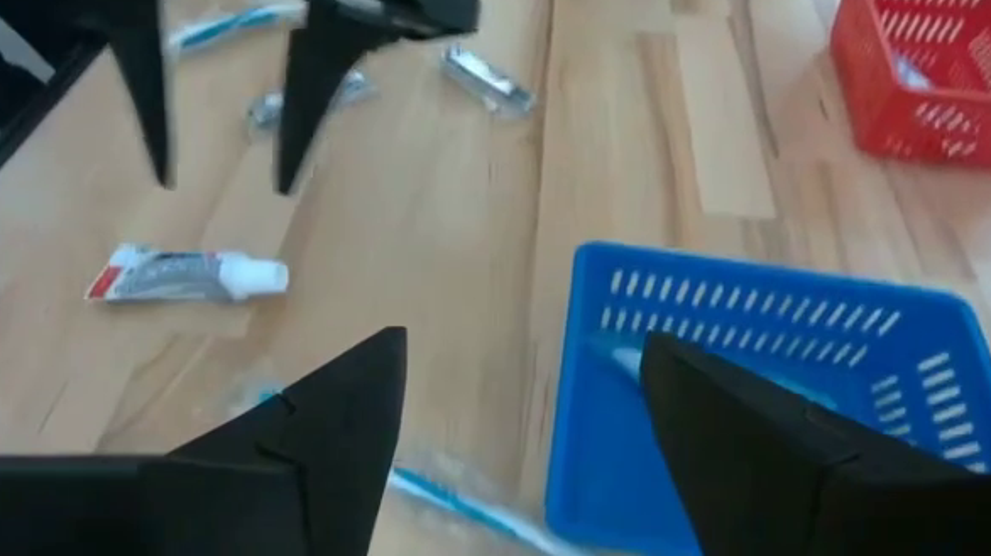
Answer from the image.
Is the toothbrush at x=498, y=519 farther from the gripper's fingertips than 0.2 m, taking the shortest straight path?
Nope
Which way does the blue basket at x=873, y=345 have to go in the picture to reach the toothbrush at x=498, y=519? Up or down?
down
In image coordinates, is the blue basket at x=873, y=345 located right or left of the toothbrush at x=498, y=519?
right
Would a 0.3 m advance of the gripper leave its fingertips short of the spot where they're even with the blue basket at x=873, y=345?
Nope
